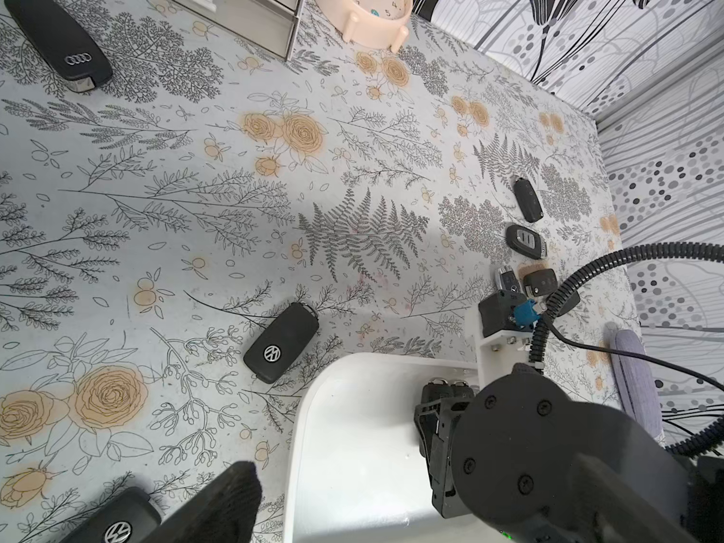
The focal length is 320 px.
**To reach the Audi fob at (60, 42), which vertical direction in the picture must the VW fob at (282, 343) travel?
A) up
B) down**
A) up

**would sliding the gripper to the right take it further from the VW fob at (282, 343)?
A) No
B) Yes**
B) Yes

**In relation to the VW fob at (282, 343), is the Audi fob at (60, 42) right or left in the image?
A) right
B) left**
B) left

